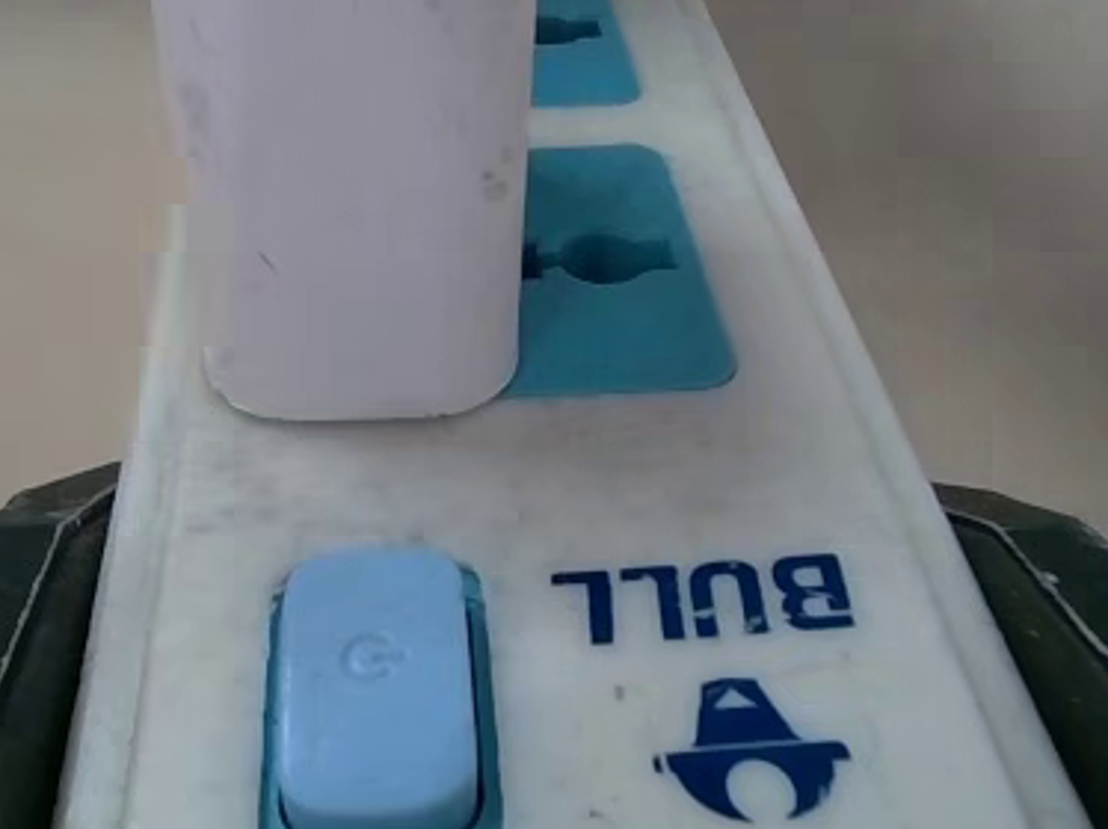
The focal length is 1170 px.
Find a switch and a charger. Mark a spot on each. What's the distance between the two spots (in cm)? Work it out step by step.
Switch: at (371, 700), depth ~ 6.4 cm
Charger: at (339, 39), depth ~ 6.7 cm
Difference across the image ~ 3.7 cm
Depth difference = 6.7 - 6.4 = 0.3 cm
Total distance = sqrt(difference across the image**2 + depth difference**2) = sqrt(3.7**2 + 0.3**2) = 3.7 cm
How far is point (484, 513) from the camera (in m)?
0.075
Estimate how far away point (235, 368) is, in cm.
7.9
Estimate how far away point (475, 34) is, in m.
0.067
